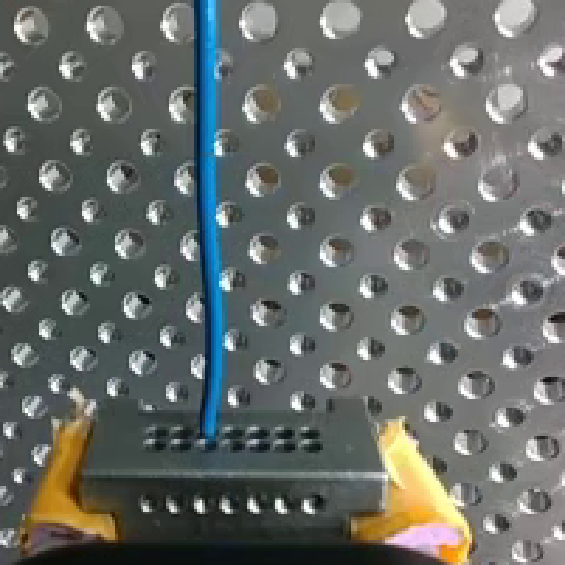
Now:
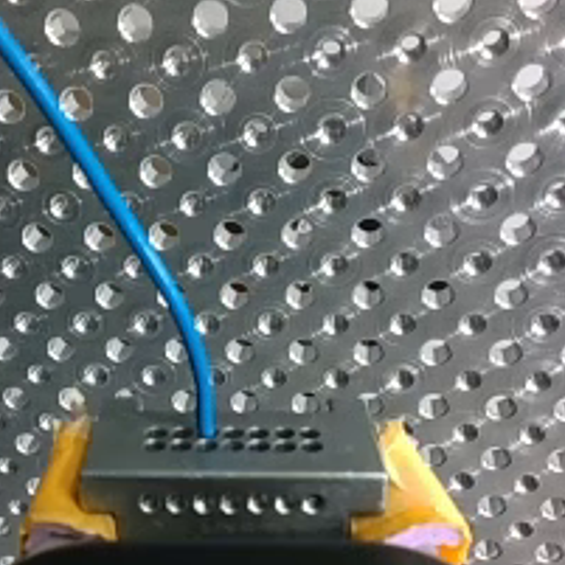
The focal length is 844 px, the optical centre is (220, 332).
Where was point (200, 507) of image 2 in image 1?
moved
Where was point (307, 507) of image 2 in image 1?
moved
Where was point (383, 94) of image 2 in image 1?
out of view
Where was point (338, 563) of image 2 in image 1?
on the gripper
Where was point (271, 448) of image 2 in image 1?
on the gripper
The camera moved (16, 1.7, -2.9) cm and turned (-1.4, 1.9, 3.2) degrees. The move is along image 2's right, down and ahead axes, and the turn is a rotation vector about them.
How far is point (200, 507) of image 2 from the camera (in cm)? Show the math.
In image 1: it moved, so can't triangulate
Depth ≈ 11.4 cm
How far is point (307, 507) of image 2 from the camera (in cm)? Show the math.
In image 1: it moved, so can't triangulate
Depth ≈ 11.4 cm
